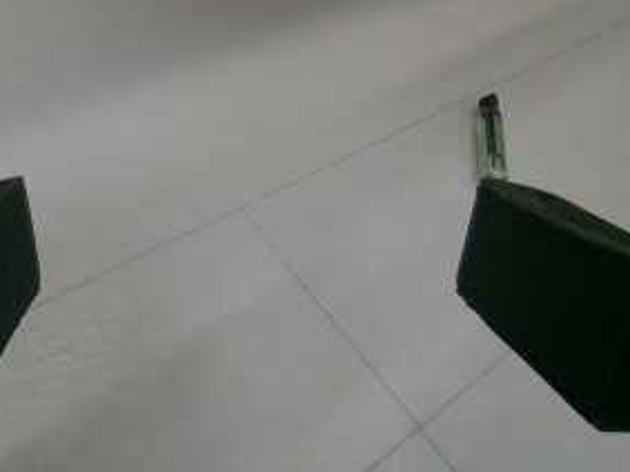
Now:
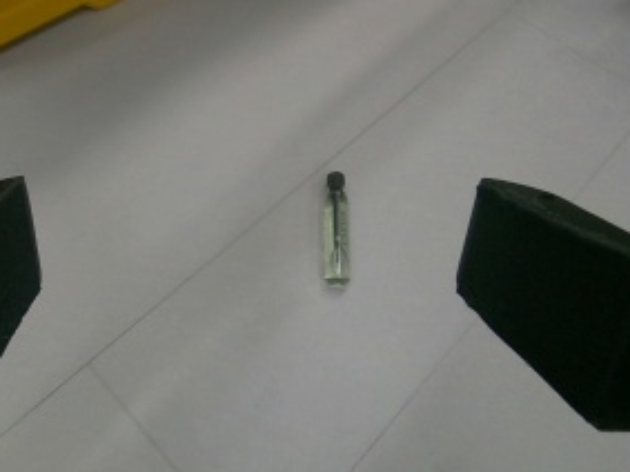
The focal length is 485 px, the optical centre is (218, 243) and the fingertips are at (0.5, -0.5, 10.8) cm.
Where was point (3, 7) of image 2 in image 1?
out of view
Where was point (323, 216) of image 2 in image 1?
[475, 129]
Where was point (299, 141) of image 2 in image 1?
[449, 71]
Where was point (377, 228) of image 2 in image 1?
[529, 150]
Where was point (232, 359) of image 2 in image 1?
[385, 232]
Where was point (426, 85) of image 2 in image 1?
[571, 51]
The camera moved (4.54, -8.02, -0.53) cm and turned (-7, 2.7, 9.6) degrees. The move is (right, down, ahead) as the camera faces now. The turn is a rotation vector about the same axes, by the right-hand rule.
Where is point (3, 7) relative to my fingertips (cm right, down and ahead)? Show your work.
Same point in image 1: out of view, so can't triangulate
Depth ~ 23.2 cm
Right of the camera ~ -10.4 cm
Down from the camera ~ -11.4 cm
From the fingertips = (right, down, depth) - fingertips = (-10.4, -11.4, 23.2) - (0.5, -0.5, 10.8) = (-10.9, -10.9, 12.4) cm
If I closed now, would that point be between the fingertips? no
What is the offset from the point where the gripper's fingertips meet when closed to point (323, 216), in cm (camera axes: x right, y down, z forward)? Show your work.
Same point in image 1: (475, 129)
Lens distortion: small
With the camera's turn undone = (475, 129) rotated by (7, -2.7, -9.6) degrees = (429, 27)
Disparity in y = 27 - 216 = -189 px
Pixels from centre = 27 - 243 = -216 px
Depth = (focal length * move down - pixels from centre * move ahead) / disparity = (485 * (-8.02) - (-216) * (-0.53)) / (-189) = (-3889.7 - 114.48) / (-189) = -4004.18 / (-189) = 21.2 cm
Right of the camera = (x - centre x) * depth / focal length = (323 - 218) * 21.2 / 485 = 4.6 cm
Down from the camera = (y - centre y) * depth / focal length = (216 - 243) * 21.2 / 485 = -1.2 cm
From the fingertips = (right, down, depth) - fingertips = (4.6, -1.2, 21.2) - (0.5, -0.5, 10.8) = (4.1, -0.7, 10.4) cm
If I closed now, would that point be between the fingertips? no
